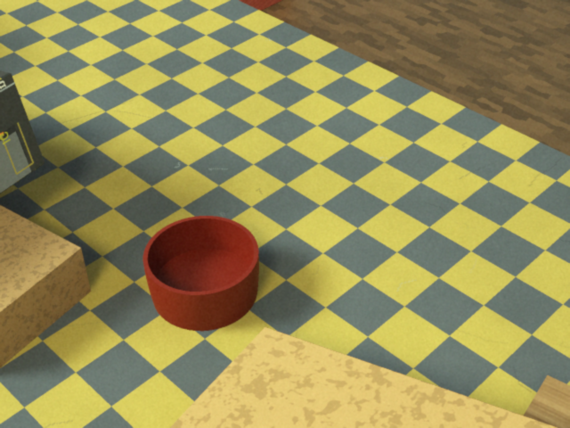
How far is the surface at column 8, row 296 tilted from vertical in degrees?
90 deg
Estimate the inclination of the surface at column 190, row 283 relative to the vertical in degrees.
90 deg
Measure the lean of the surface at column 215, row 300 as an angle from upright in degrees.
1 deg
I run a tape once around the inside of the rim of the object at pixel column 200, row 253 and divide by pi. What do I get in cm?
3.4 centimeters
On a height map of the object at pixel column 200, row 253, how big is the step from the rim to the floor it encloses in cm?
1.3 centimeters
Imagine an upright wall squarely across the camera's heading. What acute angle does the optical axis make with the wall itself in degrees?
49 deg
